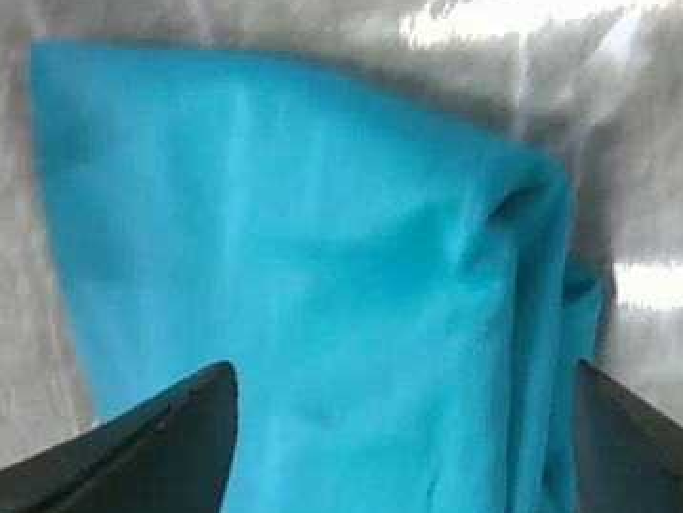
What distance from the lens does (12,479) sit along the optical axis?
0.305 ft

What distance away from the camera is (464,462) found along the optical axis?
0.661 ft

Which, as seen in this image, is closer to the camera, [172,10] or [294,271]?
[294,271]

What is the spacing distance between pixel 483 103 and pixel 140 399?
0.194 meters

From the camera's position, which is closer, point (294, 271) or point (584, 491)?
point (584, 491)

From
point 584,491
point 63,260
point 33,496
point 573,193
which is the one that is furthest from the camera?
point 63,260

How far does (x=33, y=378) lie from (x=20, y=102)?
0.192 metres

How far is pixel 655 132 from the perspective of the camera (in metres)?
0.178

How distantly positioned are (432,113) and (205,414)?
0.110m

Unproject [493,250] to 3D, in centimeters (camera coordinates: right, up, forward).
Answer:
(3.6, 0.1, 17.7)

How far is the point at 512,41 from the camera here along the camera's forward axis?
7.76 inches

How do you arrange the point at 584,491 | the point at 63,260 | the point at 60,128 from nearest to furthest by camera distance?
the point at 584,491, the point at 60,128, the point at 63,260

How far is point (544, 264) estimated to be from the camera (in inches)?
7.43

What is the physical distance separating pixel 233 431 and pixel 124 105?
16.7 cm

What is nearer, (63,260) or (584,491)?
(584,491)

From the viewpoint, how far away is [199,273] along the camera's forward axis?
0.272 m

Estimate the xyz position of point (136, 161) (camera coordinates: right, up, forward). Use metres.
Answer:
(-0.073, 0.034, 0.280)

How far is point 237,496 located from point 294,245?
4.41 inches

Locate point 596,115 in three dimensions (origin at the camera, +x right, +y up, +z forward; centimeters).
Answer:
(6.5, 3.6, 18.7)

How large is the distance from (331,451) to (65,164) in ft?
0.519

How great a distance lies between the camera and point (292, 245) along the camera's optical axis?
23.3 centimetres

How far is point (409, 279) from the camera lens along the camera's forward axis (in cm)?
20.0

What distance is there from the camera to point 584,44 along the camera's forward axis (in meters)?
0.184
